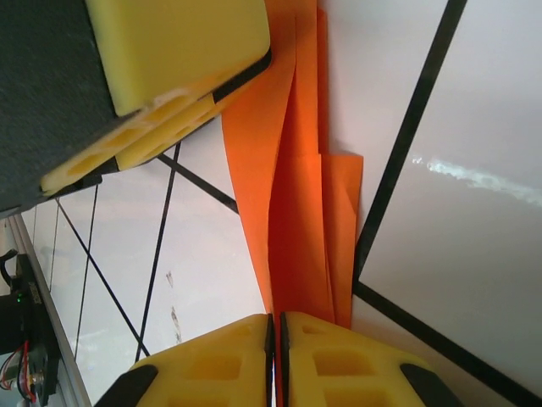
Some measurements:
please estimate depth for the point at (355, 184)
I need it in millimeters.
The camera is 84 mm from the point at (355, 184).
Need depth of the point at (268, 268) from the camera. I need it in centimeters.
10.1 cm from the camera.
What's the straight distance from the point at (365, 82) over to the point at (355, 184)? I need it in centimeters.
Straight line: 2.6 cm.
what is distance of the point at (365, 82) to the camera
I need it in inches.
Maybe 3.3 in.
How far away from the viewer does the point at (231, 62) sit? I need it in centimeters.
Depth: 6.9 cm.
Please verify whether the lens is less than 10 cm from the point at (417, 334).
Yes.
